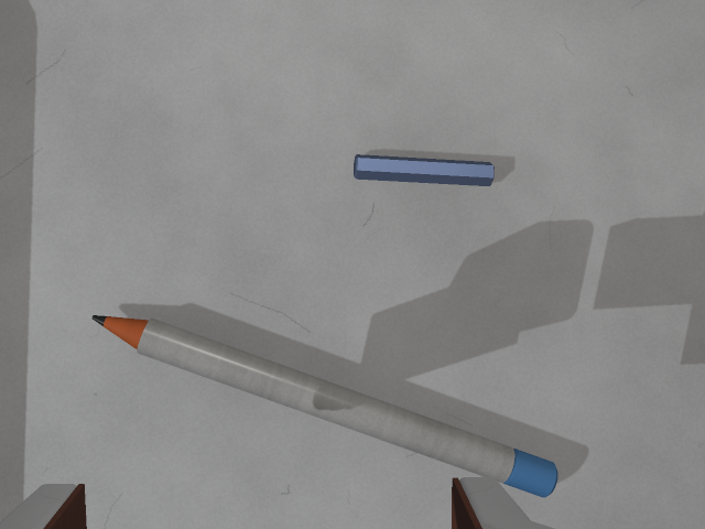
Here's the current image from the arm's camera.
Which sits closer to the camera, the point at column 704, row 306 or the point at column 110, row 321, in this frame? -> The point at column 110, row 321 is closer to the camera.
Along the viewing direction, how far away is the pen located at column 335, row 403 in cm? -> Roughly 19.2 cm from the viewpoint.
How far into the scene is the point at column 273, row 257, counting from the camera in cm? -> Roughly 20.4 cm.
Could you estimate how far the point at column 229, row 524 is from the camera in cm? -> Looks like 19.4 cm.
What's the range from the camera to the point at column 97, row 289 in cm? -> I'd say 19.7 cm.
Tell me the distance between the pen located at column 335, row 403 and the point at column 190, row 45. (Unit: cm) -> Just about 11.3 cm.
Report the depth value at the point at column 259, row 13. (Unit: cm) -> 21.1 cm from the camera.
